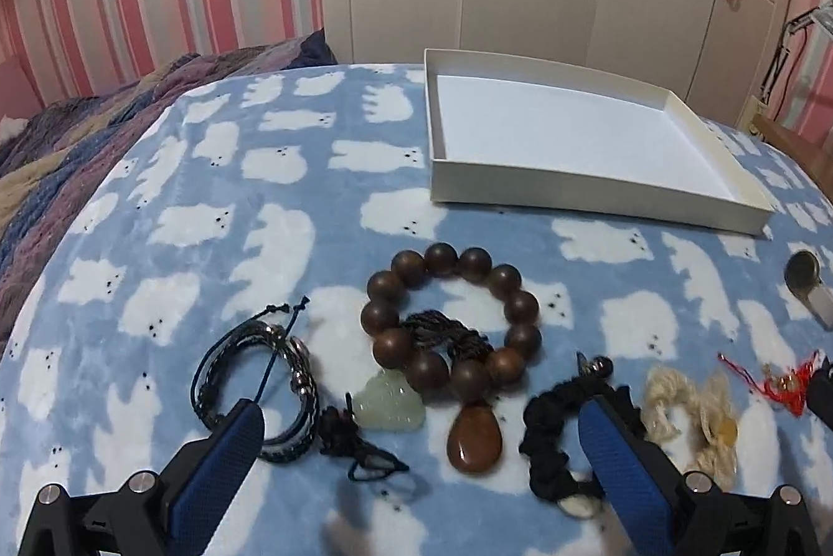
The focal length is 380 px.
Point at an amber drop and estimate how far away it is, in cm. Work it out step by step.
Location: (475, 436)
Opposite edges: (447, 438), (502, 438)
Size in the image = 502 - 447 = 55 px
Real size ≈ 2.4 cm
Depth = focal length * real size / size in the image = 380 * 2.4 / 55 = 16.6 cm
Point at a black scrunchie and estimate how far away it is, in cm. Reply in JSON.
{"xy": [545, 413], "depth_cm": 15.6}
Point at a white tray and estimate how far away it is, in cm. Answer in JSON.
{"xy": [524, 131], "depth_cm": 32.4}
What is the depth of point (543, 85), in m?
0.396
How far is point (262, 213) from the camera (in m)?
0.247
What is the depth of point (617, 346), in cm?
19.6
